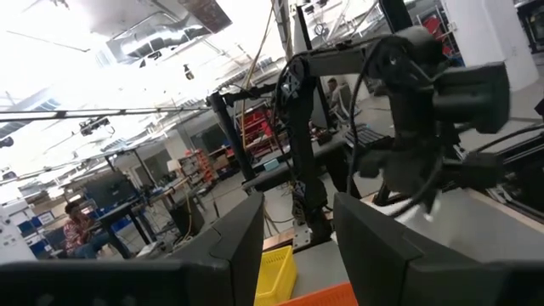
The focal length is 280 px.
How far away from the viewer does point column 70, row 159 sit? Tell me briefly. Looks like 4.31 m.
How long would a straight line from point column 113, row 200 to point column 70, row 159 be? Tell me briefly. 1.41 m
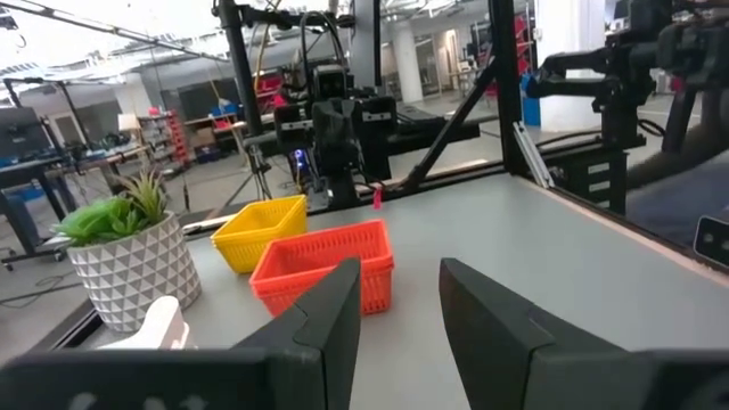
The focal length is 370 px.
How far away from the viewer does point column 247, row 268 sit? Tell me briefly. Looks like 0.62 m.
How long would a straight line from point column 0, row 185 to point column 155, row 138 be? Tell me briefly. 1.47 m
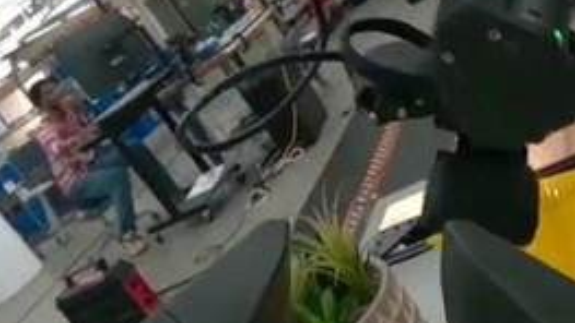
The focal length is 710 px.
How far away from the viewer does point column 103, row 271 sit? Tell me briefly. Looks like 3.45 m.
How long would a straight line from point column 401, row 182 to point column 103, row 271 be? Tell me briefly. 1.52 m
